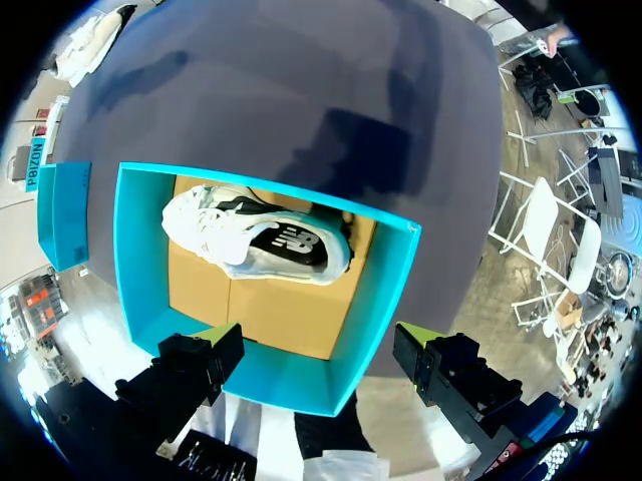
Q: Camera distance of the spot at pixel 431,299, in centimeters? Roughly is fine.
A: Roughly 35cm from the viewpoint.
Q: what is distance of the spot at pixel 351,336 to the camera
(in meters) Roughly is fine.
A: The depth is 0.29m.
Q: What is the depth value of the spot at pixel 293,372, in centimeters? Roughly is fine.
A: Estimated at 32cm.
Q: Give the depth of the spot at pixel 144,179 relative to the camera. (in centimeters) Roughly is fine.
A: The spot at pixel 144,179 sits about 23cm away.
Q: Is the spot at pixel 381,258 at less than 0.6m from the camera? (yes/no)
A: Yes
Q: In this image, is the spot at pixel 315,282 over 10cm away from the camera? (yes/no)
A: Yes
